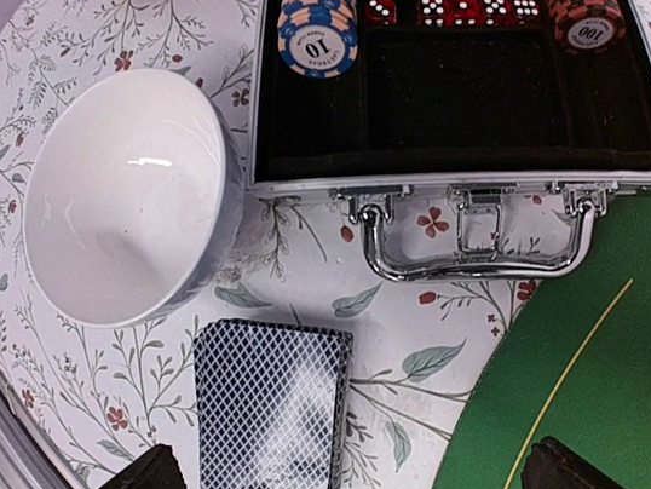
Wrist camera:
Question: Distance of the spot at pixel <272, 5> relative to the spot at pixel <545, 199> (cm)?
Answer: 17.3 centimetres.

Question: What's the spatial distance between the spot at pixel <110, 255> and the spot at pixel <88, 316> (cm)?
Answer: 5.5 centimetres.

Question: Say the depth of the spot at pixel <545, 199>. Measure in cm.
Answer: 18.1 centimetres.

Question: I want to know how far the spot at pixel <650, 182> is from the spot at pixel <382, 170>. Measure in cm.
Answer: 12.2 centimetres.

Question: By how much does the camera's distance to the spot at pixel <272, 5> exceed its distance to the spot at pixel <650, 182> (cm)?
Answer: 5.4 centimetres.

